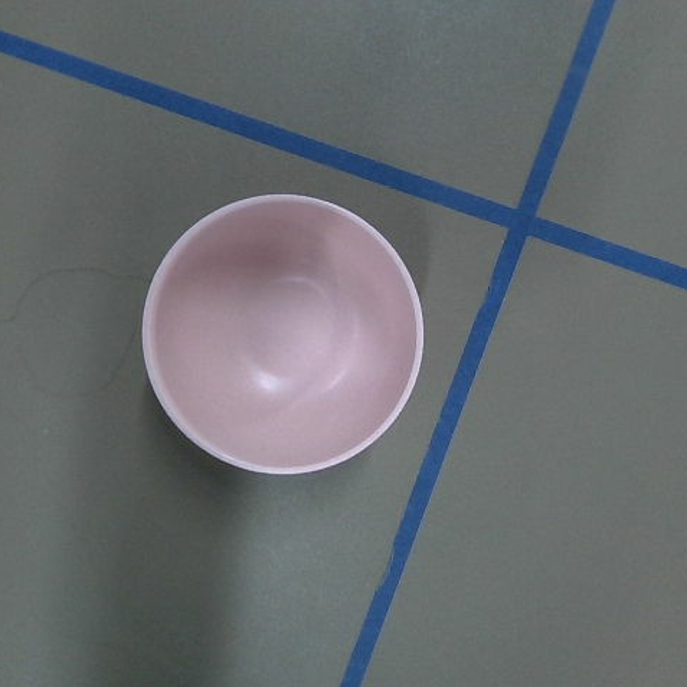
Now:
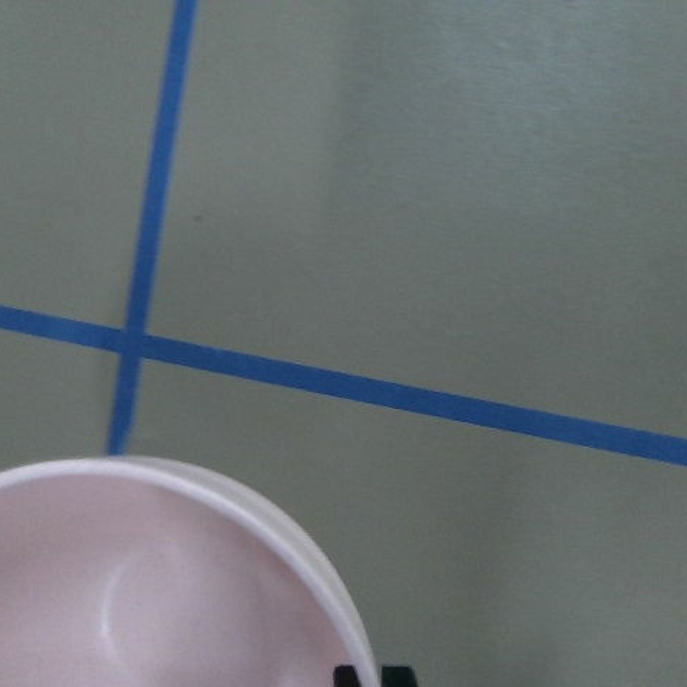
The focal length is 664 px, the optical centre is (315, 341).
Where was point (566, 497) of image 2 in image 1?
[101, 133]
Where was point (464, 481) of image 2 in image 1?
[25, 112]
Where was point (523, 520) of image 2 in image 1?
[67, 148]
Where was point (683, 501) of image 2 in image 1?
[185, 147]
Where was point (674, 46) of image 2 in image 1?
out of view
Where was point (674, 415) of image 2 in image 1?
[188, 79]
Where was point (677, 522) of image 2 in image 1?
[179, 162]
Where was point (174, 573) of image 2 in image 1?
out of view
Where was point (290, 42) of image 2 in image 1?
out of view
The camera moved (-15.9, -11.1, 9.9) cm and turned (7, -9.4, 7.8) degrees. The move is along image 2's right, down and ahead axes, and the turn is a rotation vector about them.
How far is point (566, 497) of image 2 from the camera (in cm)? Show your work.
Same point in image 1: (101, 133)
Lens distortion: small
Without the rotation = (101, 133) rotated by (-7, 9.4, -7.8) degrees = (201, 247)
Shift in x = 201 − 566 = -365 px
Pixels from centre = 201 − 315 = -114 px
Depth = (focal length × move right − pixels from centre × move ahead) / shift = (664 × (-15.9) − (-114) × 9.9) / (-365) = (-10557.6 − (-1128.6)) / (-365) = -9429 / (-365) = 25.8 cm
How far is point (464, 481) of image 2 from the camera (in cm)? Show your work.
Same point in image 1: (25, 112)
Lens distortion: small
Without the rotation = (25, 112) rotated by (-7, 9.4, -7.8) degrees = (133, 240)
Shift in x = 133 − 464 = -331 px
Pixels from centre = 133 − 315 = -182 px
Depth = (focal length × move right − pixels from centre × move ahead) / shift = (664 × (-15.9) − (-182) × 9.9) / (-331) = (-10557.6 − (-1801.8)) / (-331) = -8755.8 / (-331) = 26.5 cm
